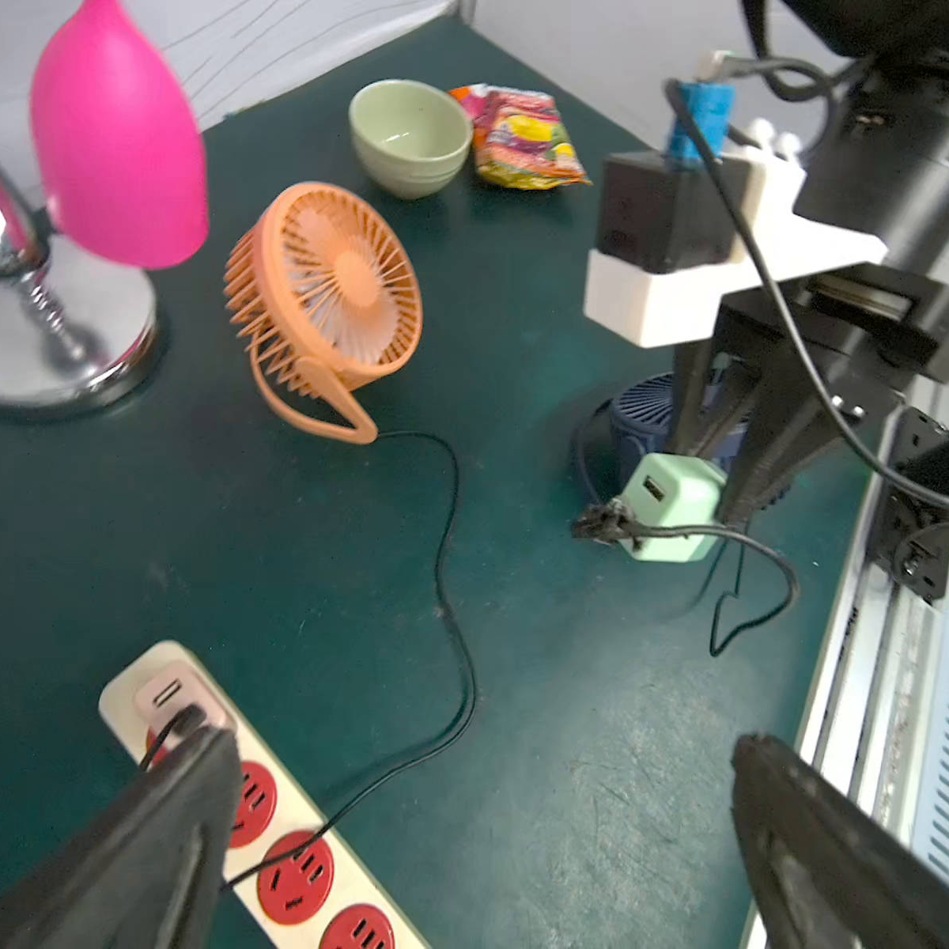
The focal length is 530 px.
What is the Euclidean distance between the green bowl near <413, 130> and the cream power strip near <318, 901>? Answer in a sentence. My estimate is 58.1 centimetres.
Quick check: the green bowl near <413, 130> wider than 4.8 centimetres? Yes.
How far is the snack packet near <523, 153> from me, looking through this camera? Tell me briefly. 54.2 centimetres or so.
